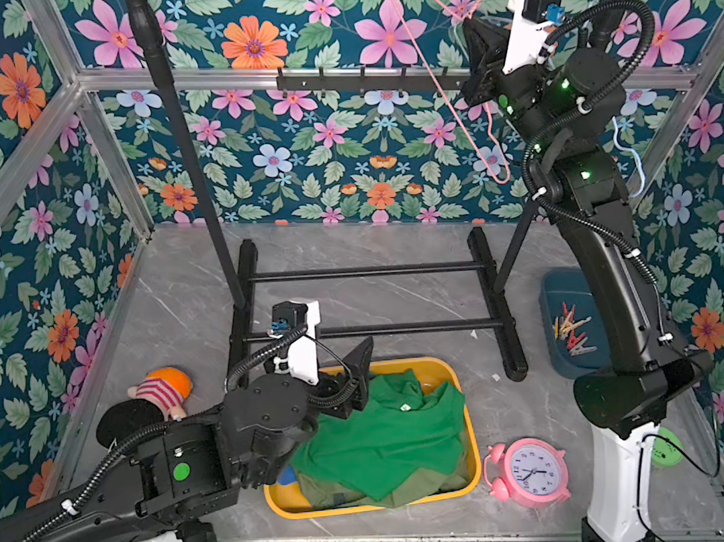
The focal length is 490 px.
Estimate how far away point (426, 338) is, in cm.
102.7
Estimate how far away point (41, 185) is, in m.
0.880
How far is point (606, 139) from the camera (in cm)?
108.6
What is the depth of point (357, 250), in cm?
118.3
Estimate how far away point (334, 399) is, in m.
0.499
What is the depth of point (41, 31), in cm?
86.3
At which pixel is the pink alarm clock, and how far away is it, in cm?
(517, 472), 83.1 cm
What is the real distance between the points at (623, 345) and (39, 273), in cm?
92.8
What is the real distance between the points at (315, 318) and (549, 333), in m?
0.650
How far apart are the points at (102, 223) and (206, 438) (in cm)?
79.0
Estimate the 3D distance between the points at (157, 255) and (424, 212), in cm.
65.8
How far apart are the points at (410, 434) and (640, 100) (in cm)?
81.8
